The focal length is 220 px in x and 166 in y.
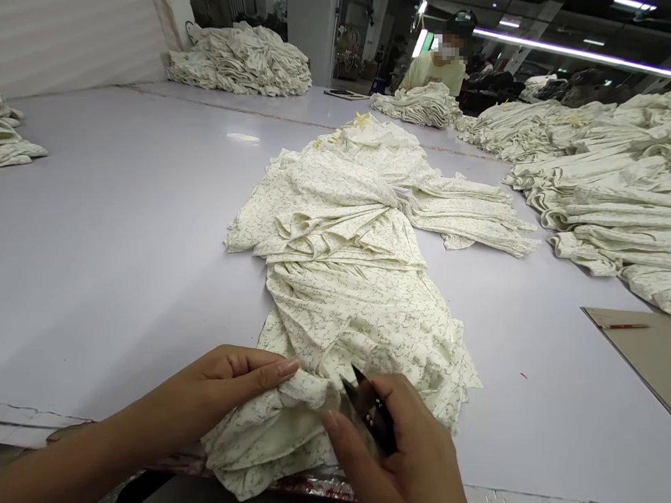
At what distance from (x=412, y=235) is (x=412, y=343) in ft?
0.766

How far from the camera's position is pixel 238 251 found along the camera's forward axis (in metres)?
0.361

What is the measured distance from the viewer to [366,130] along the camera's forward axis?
1.356 ft

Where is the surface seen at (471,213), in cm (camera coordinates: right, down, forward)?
(29.2, -11.0, 45.8)

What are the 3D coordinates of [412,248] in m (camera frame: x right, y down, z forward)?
(0.126, -0.006, 0.353)

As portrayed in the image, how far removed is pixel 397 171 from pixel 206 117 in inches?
60.77

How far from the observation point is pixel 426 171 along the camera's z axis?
0.469 meters

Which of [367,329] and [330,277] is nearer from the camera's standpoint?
[367,329]

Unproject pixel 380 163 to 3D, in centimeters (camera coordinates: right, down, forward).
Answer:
(8.6, -22.1, 41.0)

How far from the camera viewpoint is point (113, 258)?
35.5cm

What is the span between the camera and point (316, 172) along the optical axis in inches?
12.91

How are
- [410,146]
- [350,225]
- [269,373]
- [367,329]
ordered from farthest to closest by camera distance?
1. [410,146]
2. [350,225]
3. [367,329]
4. [269,373]

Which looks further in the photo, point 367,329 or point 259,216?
point 259,216

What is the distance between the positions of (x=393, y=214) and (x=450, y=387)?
0.313 meters

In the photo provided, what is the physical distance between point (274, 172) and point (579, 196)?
748mm

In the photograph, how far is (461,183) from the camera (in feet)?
1.662

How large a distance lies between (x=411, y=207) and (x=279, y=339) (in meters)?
0.401

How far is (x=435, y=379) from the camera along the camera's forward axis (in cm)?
18.6

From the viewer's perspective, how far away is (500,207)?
1.716 ft

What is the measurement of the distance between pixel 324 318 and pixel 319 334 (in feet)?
0.065

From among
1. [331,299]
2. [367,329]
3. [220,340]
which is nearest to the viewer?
[367,329]

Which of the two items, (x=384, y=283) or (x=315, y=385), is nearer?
(x=315, y=385)

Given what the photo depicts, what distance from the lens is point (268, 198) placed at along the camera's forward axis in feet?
1.127
